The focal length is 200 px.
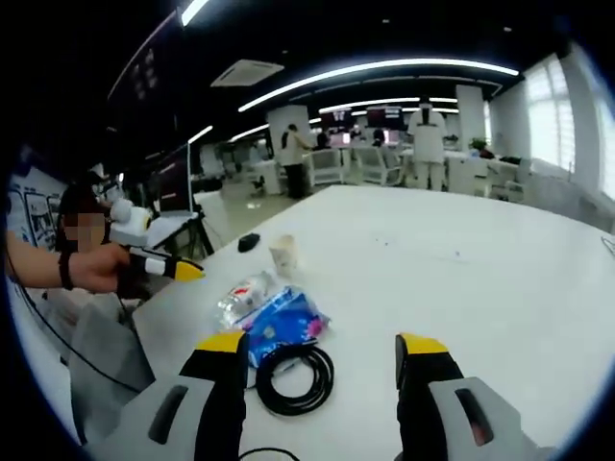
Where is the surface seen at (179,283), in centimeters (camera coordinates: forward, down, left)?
(50.5, 13.4, 42.1)

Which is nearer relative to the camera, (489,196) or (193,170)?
(489,196)

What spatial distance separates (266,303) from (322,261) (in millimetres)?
202

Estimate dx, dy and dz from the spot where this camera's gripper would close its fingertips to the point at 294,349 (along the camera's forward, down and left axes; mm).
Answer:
(140, 106, 45)

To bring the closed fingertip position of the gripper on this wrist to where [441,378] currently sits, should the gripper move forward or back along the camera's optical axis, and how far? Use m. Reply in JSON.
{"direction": "back", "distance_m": 0.080}

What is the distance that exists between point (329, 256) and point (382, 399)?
0.375 metres

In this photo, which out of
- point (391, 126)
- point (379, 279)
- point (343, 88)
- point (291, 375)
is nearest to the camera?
point (291, 375)

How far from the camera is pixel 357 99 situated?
4.546m

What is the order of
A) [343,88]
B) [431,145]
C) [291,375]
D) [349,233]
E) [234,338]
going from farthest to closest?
[343,88] → [431,145] → [349,233] → [291,375] → [234,338]

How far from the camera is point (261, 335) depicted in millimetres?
290

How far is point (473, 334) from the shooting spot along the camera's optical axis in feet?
0.772

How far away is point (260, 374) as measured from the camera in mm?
233

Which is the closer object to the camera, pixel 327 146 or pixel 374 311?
pixel 374 311

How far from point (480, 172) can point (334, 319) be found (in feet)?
12.016

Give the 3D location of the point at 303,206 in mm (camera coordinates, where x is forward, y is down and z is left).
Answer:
(950, -160, 67)

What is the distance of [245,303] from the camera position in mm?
351

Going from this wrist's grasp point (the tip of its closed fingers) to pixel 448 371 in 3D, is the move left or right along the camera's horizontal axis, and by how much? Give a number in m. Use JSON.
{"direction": "right", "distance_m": 0.036}

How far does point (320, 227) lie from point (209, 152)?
5.352 meters

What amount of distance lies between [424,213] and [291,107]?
5209 millimetres

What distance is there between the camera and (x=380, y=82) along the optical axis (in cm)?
399.4

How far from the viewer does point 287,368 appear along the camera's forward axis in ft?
0.844

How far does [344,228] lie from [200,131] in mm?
5726

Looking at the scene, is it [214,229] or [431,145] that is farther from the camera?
[431,145]

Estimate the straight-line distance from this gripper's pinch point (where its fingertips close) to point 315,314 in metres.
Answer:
0.198

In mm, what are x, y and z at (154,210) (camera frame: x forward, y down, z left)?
(1140, -217, 1213)

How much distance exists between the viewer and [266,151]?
16.355ft

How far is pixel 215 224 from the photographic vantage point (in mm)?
1918
